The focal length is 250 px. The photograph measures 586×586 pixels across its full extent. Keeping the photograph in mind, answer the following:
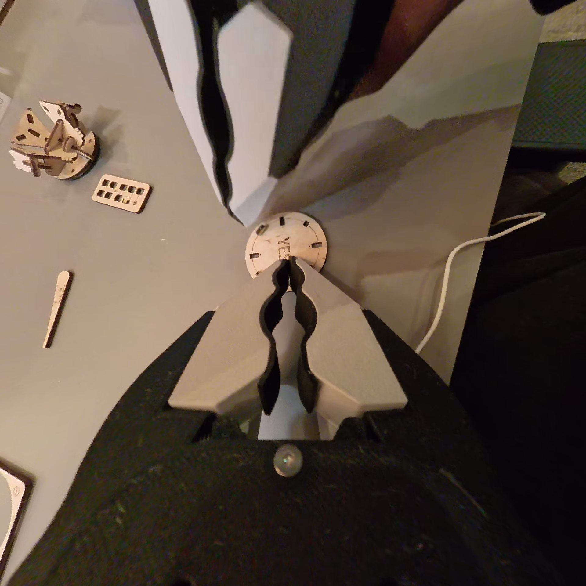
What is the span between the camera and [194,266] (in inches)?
6.77

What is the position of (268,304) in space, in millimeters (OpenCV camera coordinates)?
(-10, 5, 100)

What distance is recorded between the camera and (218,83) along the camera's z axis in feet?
0.256

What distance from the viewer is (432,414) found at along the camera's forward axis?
0.063 metres

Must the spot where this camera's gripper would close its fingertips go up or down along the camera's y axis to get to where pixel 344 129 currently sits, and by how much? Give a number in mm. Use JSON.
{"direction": "up", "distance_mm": 96}

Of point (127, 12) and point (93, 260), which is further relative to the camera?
point (127, 12)

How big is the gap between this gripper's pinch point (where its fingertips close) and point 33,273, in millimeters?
226

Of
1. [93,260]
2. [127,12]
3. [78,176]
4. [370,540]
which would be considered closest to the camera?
[370,540]

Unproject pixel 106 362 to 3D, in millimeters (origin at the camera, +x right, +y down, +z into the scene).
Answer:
(-131, 49, 172)

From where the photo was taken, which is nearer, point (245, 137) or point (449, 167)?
point (245, 137)

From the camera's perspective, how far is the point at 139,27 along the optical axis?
0.244 metres

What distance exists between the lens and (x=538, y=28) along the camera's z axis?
14.8cm

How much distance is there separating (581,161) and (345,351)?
0.265 m

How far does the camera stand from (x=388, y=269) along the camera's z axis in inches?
5.54

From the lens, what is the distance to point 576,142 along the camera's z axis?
0.592 ft

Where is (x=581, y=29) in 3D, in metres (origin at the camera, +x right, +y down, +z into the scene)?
(0.962, -0.881, 0.821)

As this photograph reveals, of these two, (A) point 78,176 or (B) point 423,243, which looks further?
(A) point 78,176

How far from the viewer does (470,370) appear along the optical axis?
0.395 feet

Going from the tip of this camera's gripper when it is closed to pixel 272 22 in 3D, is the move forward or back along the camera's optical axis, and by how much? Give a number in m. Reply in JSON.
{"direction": "back", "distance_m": 0.096}

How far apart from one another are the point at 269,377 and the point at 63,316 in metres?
0.207

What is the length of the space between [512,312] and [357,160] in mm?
121

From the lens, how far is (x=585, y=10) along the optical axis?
83.1cm

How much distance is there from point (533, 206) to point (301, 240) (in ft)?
0.461

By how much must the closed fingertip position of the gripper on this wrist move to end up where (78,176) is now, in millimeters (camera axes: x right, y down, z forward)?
(-188, -88, 64)

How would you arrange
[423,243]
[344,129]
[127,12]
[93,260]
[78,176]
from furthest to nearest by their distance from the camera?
[127,12] → [78,176] → [93,260] → [344,129] → [423,243]

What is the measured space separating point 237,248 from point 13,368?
0.202 meters

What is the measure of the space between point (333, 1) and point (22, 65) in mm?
445
